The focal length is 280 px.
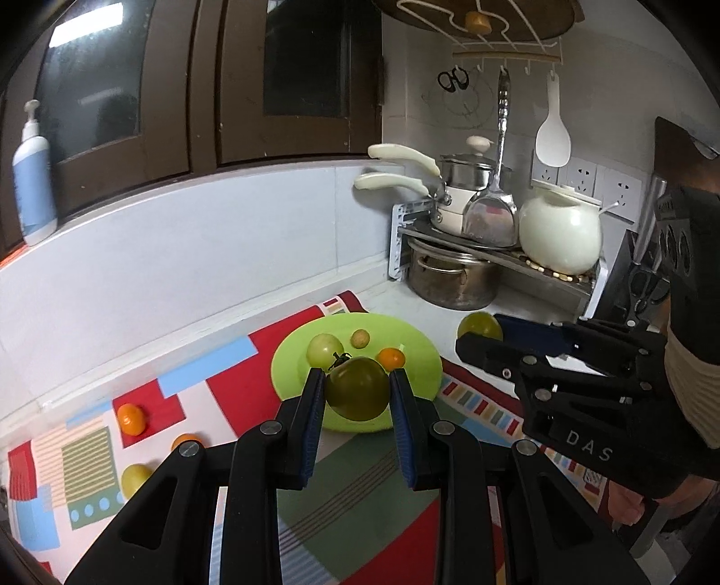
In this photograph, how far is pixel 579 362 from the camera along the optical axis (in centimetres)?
35.6

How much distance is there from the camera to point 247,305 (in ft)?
1.319

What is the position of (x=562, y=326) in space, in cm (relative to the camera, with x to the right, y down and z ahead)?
(12.1, 1.2, 13.0)

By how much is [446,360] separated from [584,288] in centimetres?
25.0

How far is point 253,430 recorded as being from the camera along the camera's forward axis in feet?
0.245

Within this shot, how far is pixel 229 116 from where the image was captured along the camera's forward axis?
311 mm

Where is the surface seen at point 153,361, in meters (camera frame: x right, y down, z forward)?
(-0.282, 0.076, 0.302)

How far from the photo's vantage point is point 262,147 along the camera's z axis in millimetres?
374

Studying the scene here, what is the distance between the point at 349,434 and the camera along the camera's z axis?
27.7 centimetres

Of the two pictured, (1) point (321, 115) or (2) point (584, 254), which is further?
(1) point (321, 115)

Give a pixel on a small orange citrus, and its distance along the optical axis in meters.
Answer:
(390, 358), 0.343 meters

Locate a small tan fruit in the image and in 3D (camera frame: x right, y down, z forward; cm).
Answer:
(360,339), at (0.4, 4.7, 38.8)

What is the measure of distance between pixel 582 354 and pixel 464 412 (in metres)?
0.203

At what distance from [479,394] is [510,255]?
0.772 feet

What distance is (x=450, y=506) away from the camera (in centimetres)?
4.8

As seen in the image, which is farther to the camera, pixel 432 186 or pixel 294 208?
pixel 432 186

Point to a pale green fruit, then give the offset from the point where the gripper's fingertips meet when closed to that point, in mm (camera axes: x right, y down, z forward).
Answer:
(324, 350), offset (-41, 20, 209)

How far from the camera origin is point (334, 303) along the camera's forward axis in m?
0.469

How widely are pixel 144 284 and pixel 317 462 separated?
29.9 cm

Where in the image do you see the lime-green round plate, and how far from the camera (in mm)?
(419, 347), 383 mm

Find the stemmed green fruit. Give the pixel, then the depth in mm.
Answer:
(358, 393), 107 mm
